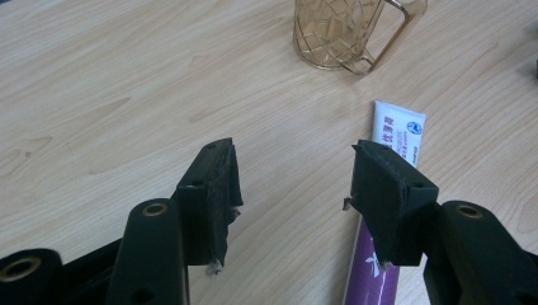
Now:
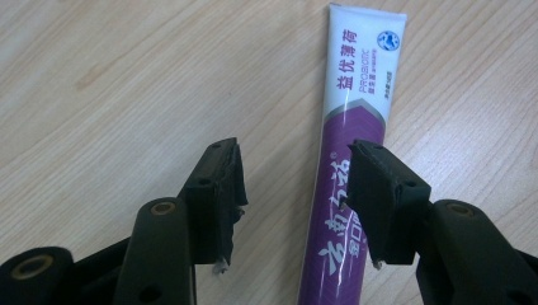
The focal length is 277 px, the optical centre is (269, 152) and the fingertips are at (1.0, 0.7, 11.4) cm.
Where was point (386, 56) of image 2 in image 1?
[413, 137]
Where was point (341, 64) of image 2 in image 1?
[384, 136]
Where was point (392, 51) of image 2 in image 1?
[417, 134]
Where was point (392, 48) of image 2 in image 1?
[417, 133]
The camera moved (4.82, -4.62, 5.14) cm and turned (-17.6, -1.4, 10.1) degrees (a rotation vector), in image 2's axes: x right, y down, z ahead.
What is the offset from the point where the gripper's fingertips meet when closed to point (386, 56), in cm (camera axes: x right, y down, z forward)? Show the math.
Match in image 1: (413, 137)
Lens distortion: small
Corrected for the turn = (413, 137) rotated by (17.6, 1.4, -10.1) degrees = (421, 18)
Shift in y = 18 - 56 = -38 px
Pixels from centre = 18 - 152 = -134 px
Depth = (focal length * move down - pixels from centre * move ahead) / shift = (277 * (-4.62) - (-134) * 5.14) / (-38) = (-1279.74 - (-688.76)) / (-38) = -590.98 / (-38) = 15.6 cm
Right of the camera = (x - centre x) * depth / focal length = (386 - 269) * 15.6 / 277 = 6.6 cm
Down from the camera = (y - centre y) * depth / focal length = (56 - 152) * 15.6 / 277 = -5.4 cm
Offset = (right, down, depth) - fingertips = (6.6, -5.4, 15.6) - (1.0, 0.7, 11.4) = (5.6, -6.1, 4.2) cm
Between the fingers? no
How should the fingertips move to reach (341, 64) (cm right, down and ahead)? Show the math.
Match in image 1: (384, 136)
Lens distortion: small
Corrected for the turn = (384, 136) rotated by (17.6, 1.4, -10.1) degrees = (389, 23)
Shift in x = 389 - 341 = 48 px
Pixels from centre = 389 - 269 = 120 px
Depth = (focal length * move right - pixels from centre * move ahead) / shift = (277 * 4.82 - 120 * 5.14) / 48 = (1335.14 - 616.8) / 48 = 718.34 / 48 = 15.0 cm
Right of the camera = (x - centre x) * depth / focal length = (341 - 269) * 15.0 / 277 = 3.9 cm
Down from the camera = (y - centre y) * depth / focal length = (64 - 152) * 15.0 / 277 = -4.8 cm
Offset = (right, down, depth) - fingertips = (3.9, -4.8, 15.0) - (1.0, 0.7, 11.4) = (2.9, -5.5, 3.6) cm
Between the fingers? no
